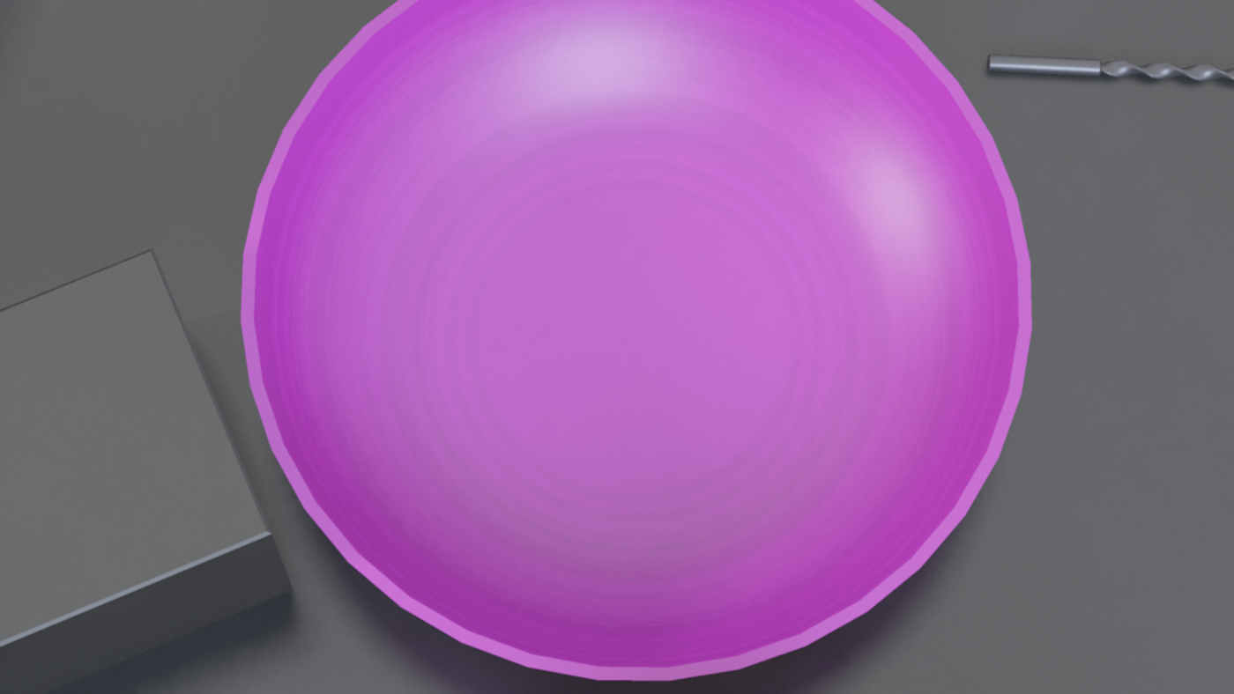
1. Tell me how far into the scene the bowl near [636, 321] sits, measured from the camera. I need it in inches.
35.0
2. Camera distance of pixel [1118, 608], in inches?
34.4
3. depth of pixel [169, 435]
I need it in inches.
32.3
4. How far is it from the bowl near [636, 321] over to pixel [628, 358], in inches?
0.4
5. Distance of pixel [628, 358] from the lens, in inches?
34.8
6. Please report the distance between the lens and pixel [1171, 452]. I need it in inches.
34.8
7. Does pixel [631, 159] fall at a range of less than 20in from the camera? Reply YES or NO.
NO
